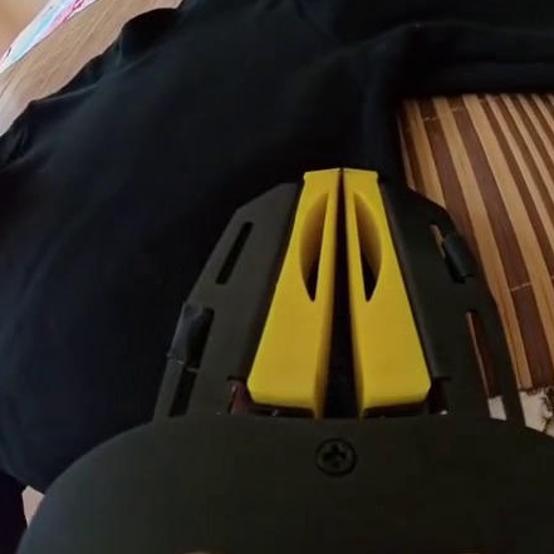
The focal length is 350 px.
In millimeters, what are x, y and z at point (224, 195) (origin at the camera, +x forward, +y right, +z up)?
(189, -29, 43)

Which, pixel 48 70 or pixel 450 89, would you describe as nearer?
pixel 450 89

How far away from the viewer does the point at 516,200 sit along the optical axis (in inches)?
4.92

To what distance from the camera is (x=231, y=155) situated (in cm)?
19.6

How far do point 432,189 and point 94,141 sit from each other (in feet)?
0.885

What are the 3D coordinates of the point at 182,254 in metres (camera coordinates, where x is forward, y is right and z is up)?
(0.189, -0.051, 0.011)

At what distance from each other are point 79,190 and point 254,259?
231 millimetres

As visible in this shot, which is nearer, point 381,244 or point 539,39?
point 381,244

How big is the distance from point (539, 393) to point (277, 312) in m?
0.099

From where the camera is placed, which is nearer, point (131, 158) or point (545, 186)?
point (545, 186)

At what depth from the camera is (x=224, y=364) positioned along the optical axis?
0.235 feet

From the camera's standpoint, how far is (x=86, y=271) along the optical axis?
0.217 meters

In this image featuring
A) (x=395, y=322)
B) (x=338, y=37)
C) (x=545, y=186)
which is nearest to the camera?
(x=395, y=322)

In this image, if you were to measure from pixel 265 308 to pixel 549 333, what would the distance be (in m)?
0.105

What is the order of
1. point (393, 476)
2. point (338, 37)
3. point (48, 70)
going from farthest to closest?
point (48, 70) → point (338, 37) → point (393, 476)

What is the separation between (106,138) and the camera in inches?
10.31

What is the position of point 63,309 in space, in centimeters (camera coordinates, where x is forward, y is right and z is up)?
(21.4, -13.8, -2.7)

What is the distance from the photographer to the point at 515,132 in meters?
0.133

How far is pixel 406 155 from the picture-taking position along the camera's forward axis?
0.160 meters

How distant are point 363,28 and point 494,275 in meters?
0.173

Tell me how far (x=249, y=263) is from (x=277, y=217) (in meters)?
0.018

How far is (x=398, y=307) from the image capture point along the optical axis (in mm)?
76

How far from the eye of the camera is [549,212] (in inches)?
4.57
